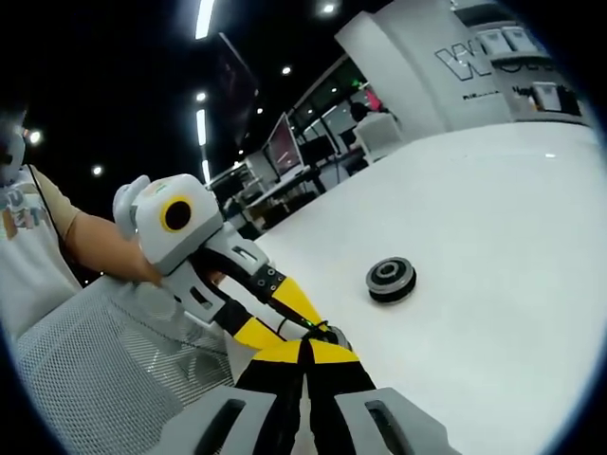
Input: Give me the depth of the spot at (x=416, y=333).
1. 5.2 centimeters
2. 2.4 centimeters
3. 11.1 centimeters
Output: 3. 11.1 centimeters
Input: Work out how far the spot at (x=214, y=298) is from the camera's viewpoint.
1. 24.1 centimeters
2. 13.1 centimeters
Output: 2. 13.1 centimeters
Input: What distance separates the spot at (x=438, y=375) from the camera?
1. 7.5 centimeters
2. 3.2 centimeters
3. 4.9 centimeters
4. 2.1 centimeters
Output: 1. 7.5 centimeters
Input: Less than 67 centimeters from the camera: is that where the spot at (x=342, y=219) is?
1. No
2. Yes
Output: 2. Yes
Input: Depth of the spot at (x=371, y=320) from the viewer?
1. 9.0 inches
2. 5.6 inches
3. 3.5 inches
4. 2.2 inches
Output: 2. 5.6 inches
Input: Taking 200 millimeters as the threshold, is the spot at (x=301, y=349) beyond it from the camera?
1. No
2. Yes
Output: 1. No
